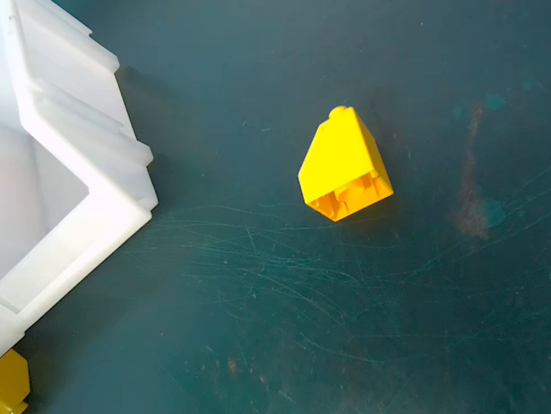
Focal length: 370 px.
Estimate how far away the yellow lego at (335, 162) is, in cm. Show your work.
Physical size ~ 4.0 cm
Endpoints: (318, 127), (358, 210)
Apparent size = sqrt((358 - 318)**2 + (210 - 127)**2) = 92 px
Distance = focal length * physical size / apparent size = 370 * 4.0 / 92 = 16.1 cm
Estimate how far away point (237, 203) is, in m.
0.21
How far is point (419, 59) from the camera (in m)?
0.18
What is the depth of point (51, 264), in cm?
21.5
